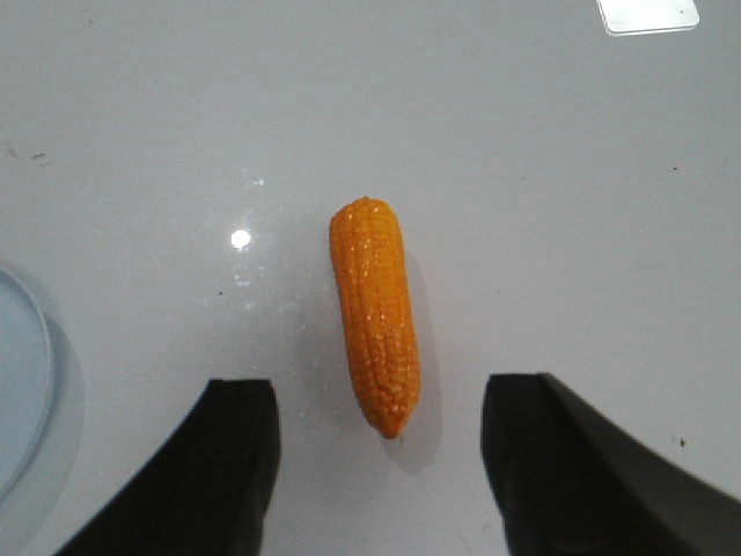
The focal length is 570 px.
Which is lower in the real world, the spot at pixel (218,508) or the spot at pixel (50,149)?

the spot at pixel (50,149)

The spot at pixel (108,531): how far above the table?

25.6 centimeters

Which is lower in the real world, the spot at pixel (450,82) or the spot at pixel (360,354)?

the spot at pixel (450,82)

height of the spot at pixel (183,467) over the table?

24.5 centimeters

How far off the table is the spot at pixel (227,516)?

25.2 centimeters

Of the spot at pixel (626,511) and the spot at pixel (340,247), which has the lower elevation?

the spot at pixel (340,247)

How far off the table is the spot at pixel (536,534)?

24.5 centimeters

